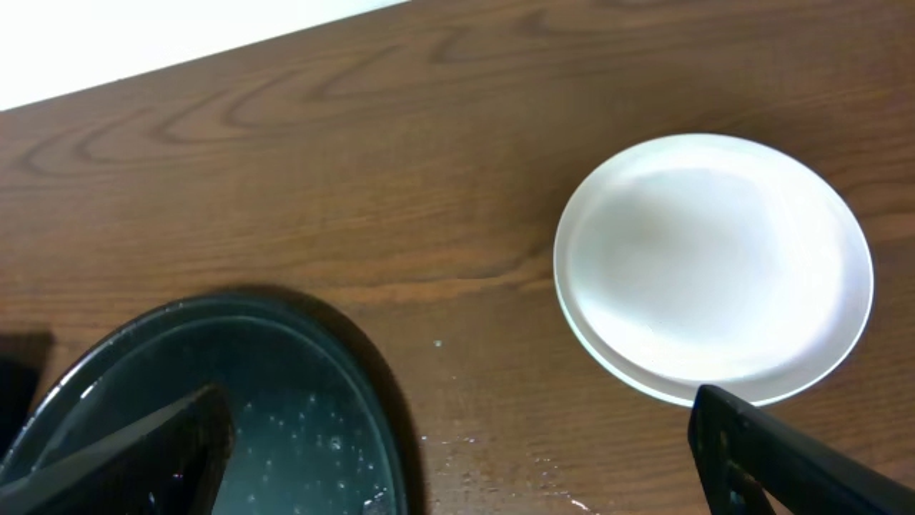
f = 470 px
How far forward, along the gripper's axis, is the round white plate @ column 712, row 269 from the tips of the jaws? 214 mm
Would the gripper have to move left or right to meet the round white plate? right
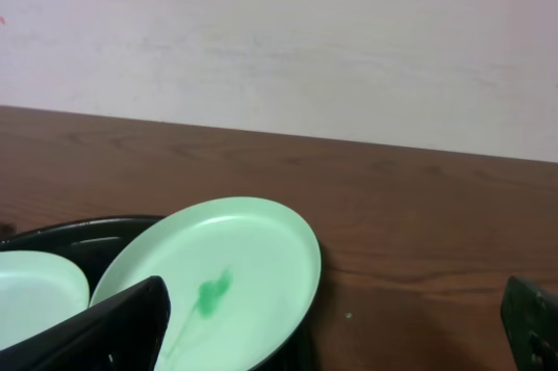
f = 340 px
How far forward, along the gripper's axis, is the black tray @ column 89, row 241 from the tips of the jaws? 210 mm
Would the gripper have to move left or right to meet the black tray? left
